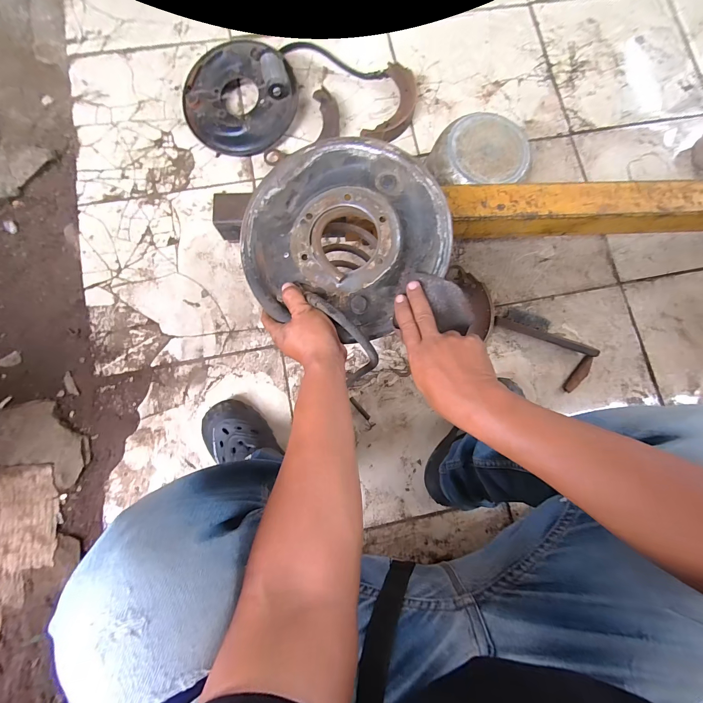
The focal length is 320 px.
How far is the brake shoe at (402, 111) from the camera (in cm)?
77.0
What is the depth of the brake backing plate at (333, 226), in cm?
40.5
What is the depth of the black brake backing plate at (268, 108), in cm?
73.7
